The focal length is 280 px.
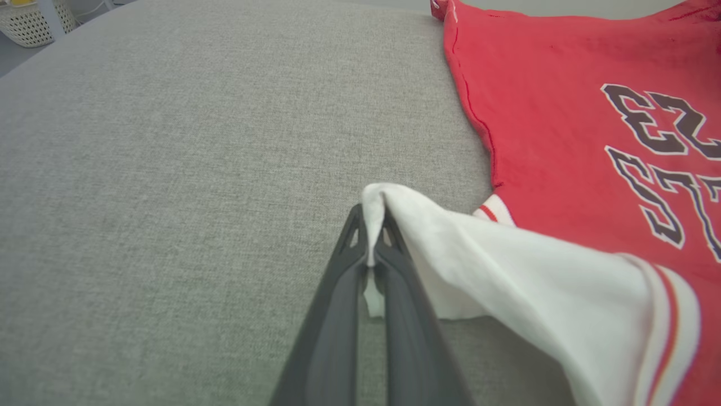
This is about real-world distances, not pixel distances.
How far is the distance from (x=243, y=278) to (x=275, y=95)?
12.5cm

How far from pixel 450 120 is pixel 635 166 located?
122mm

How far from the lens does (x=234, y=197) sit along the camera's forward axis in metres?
0.138

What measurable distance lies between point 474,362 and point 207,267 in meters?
0.119

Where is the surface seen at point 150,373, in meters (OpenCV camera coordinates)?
(-0.078, 0.067, 0.098)

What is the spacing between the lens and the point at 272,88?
19.0cm

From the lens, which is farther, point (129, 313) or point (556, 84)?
point (556, 84)

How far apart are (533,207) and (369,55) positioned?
169 mm

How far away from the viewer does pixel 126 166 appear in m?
0.145

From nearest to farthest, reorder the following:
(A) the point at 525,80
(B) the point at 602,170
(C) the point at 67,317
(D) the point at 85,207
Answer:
(C) the point at 67,317 → (D) the point at 85,207 → (B) the point at 602,170 → (A) the point at 525,80

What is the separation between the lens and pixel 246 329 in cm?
10.8

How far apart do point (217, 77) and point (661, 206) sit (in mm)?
298

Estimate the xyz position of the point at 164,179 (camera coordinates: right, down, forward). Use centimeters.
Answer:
(-10.1, -0.7, 14.1)

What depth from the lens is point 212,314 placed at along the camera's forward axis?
4.31 inches

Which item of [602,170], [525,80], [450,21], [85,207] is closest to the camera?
[85,207]

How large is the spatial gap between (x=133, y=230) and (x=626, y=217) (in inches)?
9.98

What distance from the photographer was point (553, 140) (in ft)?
0.578

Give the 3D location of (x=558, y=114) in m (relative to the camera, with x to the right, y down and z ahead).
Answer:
(0.144, -0.057, 0.193)

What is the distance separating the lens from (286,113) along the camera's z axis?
0.576 feet

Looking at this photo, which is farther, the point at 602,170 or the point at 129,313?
the point at 602,170

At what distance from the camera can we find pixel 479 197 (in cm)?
14.8

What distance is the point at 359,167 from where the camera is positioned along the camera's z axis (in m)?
0.154

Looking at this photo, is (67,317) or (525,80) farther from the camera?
(525,80)
